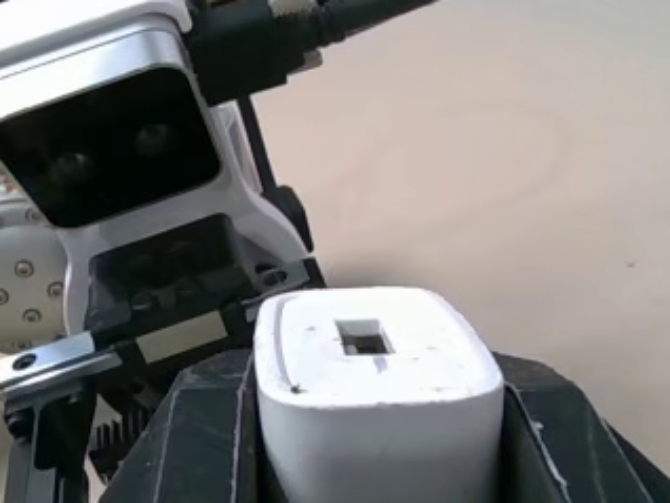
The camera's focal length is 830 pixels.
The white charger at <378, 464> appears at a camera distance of 7 cm.
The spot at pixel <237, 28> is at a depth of 17 cm.
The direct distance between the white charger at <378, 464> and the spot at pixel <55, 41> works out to 11 cm.
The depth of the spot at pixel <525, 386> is 8 cm.
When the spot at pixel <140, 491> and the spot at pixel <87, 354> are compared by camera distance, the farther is the spot at pixel <87, 354>.
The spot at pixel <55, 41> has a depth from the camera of 15 cm.
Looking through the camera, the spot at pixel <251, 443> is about 7 cm away.
